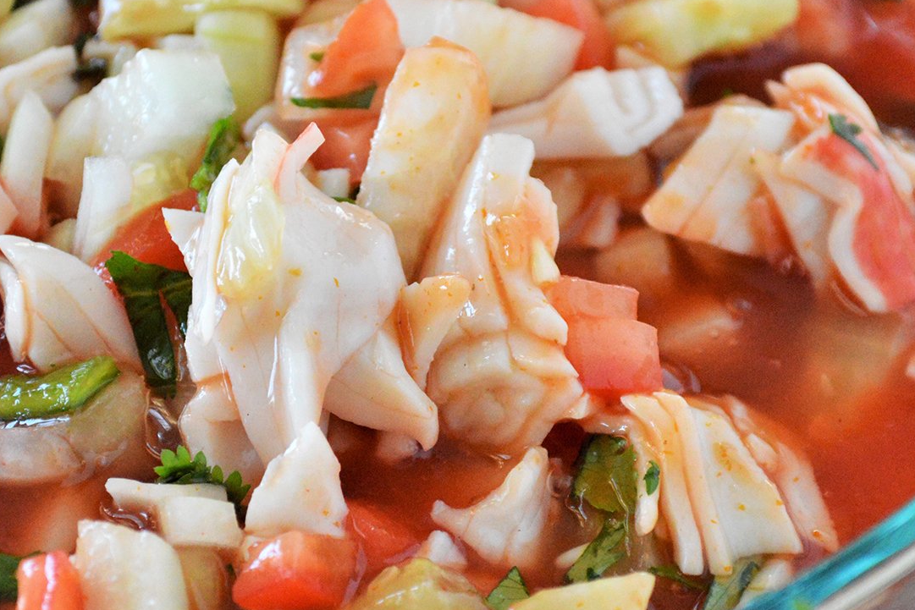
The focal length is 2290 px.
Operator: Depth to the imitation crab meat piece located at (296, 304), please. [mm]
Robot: 305 millimetres
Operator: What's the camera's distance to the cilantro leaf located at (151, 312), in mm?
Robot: 324 millimetres
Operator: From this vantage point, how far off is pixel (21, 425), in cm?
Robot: 31 centimetres
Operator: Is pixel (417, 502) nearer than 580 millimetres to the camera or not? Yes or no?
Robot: yes
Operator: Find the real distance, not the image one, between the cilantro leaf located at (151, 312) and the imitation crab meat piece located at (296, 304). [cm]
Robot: 3 centimetres
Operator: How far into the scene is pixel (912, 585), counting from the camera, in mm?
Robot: 275 millimetres
